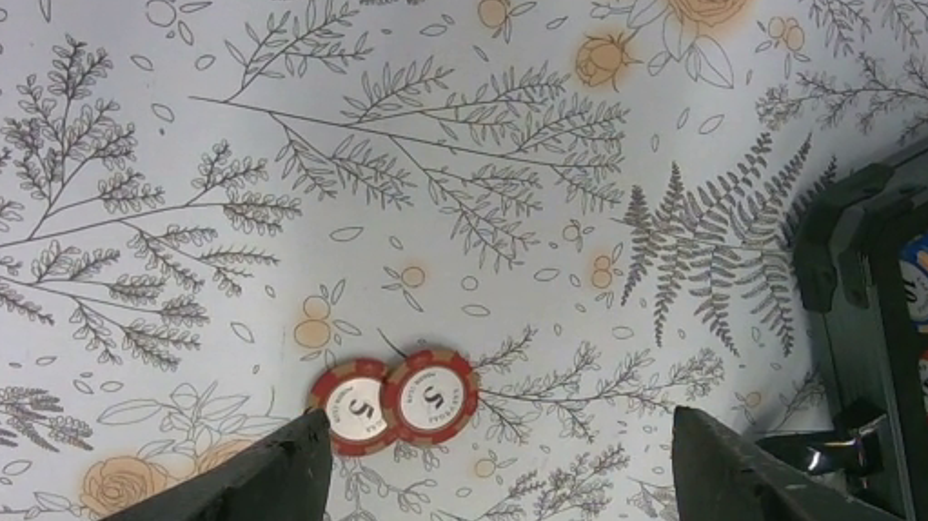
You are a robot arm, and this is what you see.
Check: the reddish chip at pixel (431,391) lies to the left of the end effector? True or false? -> True.
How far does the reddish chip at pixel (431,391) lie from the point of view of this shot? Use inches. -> 11 in.
